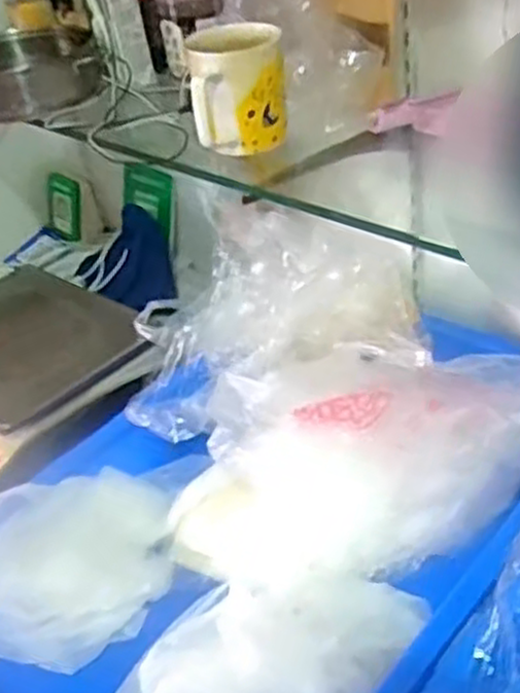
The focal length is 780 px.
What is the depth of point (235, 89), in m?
0.652
